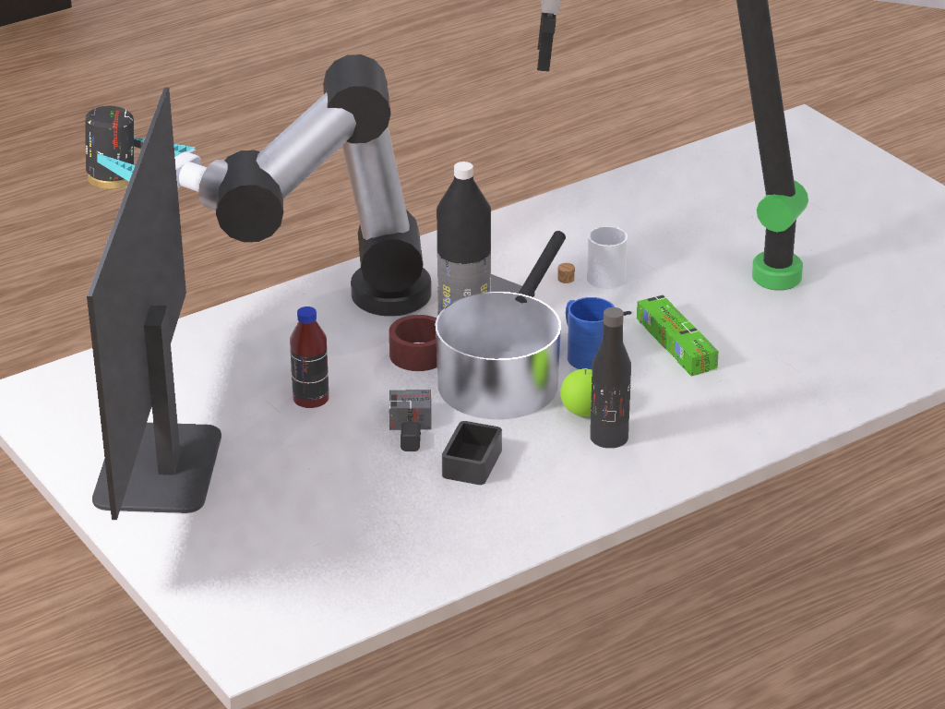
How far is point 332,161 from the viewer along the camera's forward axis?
6.149 meters

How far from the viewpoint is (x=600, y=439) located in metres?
3.627

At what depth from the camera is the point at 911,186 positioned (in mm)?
4313

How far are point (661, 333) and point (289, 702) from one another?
109.1 centimetres

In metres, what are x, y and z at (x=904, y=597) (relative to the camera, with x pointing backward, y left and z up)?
(-4.648, -0.859, -0.483)

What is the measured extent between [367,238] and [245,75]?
2.760m

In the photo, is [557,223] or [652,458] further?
[557,223]

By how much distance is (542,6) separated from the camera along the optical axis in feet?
12.977

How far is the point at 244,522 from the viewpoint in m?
3.476

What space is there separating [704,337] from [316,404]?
64.4 cm

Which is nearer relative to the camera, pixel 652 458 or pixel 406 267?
pixel 652 458

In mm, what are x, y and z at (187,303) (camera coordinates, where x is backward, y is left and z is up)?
(-5568, 678, 122)

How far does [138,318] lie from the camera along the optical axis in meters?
3.380

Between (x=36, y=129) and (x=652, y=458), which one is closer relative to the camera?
(x=652, y=458)

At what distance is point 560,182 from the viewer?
19.850 feet

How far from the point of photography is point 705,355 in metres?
3.785

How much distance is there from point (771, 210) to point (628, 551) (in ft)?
3.511
